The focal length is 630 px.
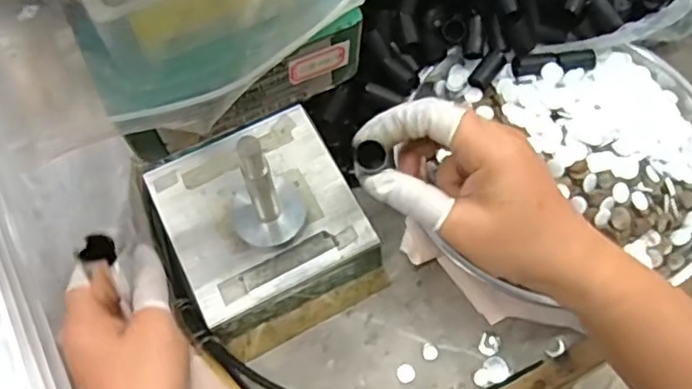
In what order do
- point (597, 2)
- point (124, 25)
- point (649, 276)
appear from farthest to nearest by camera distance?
point (597, 2), point (649, 276), point (124, 25)

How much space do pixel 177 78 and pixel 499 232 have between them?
17.3 centimetres

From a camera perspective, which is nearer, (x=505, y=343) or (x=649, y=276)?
(x=649, y=276)

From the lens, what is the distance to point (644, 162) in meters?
0.44

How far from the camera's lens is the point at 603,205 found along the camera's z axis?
42.3 centimetres

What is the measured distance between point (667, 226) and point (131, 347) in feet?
1.18

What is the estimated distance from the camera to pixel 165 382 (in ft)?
1.08

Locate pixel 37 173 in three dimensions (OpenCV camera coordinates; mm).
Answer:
(-197, -14, 402)

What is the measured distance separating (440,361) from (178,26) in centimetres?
30.3

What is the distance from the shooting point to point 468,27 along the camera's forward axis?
477mm

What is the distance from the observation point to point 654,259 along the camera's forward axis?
0.43 metres

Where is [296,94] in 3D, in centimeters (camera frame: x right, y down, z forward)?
(-1.9, -3.9, 24.4)

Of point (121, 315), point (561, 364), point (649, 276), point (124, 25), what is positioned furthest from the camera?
point (561, 364)

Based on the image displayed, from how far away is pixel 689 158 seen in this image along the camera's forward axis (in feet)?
1.50

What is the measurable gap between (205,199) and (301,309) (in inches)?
4.02

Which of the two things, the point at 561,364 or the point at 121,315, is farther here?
the point at 561,364

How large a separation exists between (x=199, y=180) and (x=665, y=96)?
352mm

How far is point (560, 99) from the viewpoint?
0.46 m

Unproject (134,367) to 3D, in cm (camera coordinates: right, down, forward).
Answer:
(-11.1, 9.1, 32.9)

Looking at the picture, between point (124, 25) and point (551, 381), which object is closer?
point (124, 25)

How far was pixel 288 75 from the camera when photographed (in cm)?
23.0

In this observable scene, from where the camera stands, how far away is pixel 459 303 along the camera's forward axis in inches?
17.41

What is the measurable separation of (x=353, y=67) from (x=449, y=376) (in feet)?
0.84
